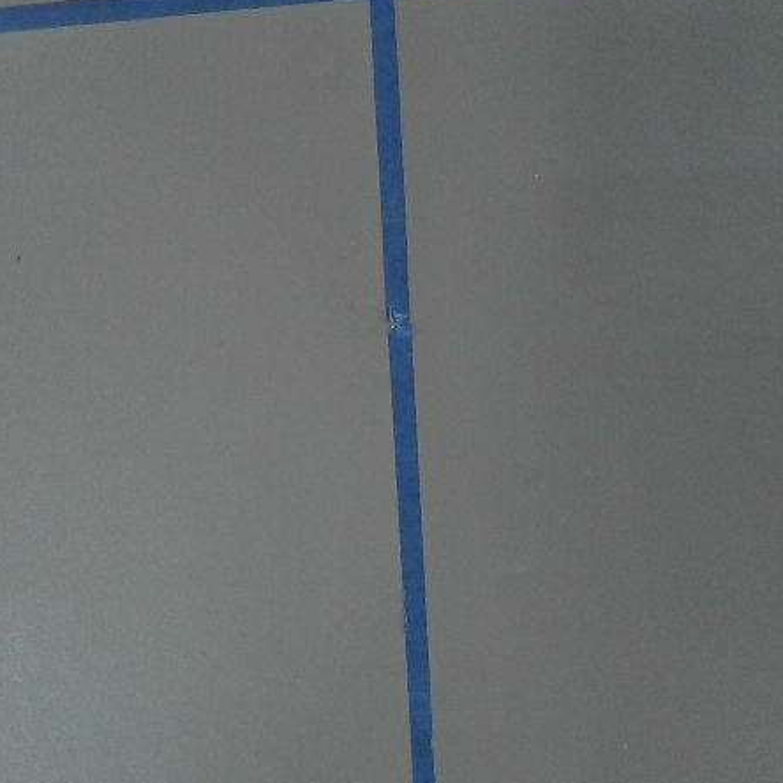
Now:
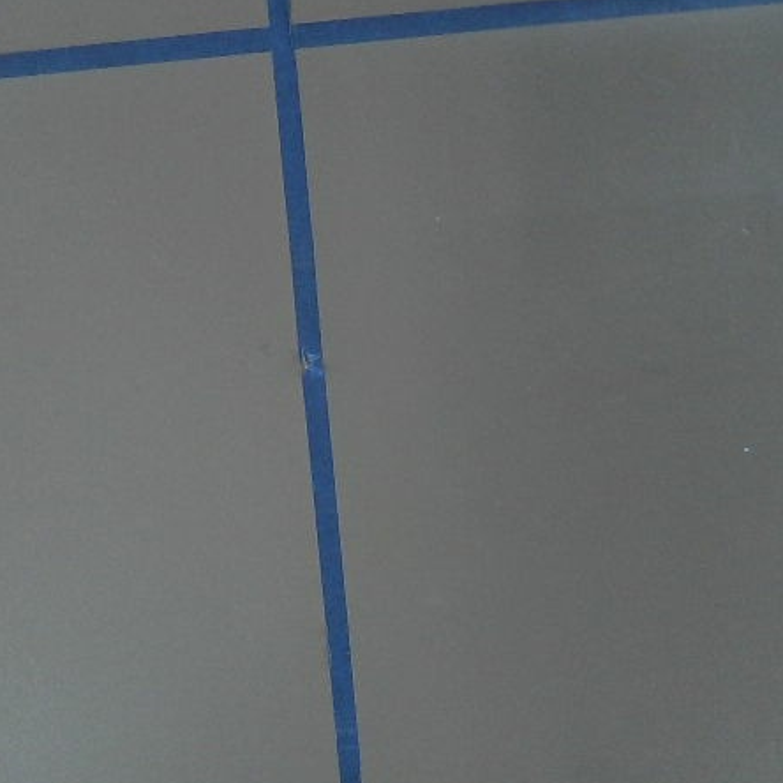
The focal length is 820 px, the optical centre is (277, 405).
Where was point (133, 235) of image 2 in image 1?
[221, 187]
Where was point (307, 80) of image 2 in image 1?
[405, 27]
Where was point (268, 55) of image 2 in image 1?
[366, 1]
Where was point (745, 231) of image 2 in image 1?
out of view
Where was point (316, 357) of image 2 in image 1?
[403, 316]
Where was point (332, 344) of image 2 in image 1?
[420, 303]
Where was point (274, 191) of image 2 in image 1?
[366, 143]
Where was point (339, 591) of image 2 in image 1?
[417, 555]
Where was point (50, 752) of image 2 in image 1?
[123, 702]
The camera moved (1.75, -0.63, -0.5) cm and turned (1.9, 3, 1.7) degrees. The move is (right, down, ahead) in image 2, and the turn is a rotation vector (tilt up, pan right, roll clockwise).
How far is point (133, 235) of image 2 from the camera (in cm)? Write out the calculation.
Same point in image 1: (221, 187)
Lens distortion: small
With the camera's turn undone = (221, 187) rotated by (-1.9, -3, -1.7) degrees = (172, 217)
Disparity in x = 172 - 133 = 39 px
Pixels from centre = 172 - 277 = -105 px
Depth = (focal length · move right - pixels from centre · move ahead) / disparity = (820 · 1.75 - (-105) · (-0.5)) / 39 = (1435 - 52.5) / 39 = 1382.5 / 39 = 35.4 cm
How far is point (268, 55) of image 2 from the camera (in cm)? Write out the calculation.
Same point in image 1: (366, 1)
Lens distortion: small
With the camera's turn undone = (366, 1) rotated by (-1.9, -3, -1.7) degrees = (310, 34)
Disparity in x = 310 - 268 = 42 px
Pixels from centre = 310 - 277 = 33 px
Depth = (focal length · move right - pixels from centre · move ahead) / disparity = (820 · 1.75 - 33 · (-0.5)) / 42 = (1435 - (-16.5)) / 42 = 1451.5 / 42 = 34.6 cm
